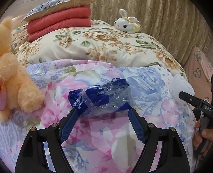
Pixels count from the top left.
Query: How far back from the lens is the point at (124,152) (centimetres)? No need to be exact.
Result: approx. 9 cm
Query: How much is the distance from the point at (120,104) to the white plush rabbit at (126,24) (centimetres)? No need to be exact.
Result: approx. 61 cm
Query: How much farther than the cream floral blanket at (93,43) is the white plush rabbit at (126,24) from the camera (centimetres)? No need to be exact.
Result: approx. 15 cm
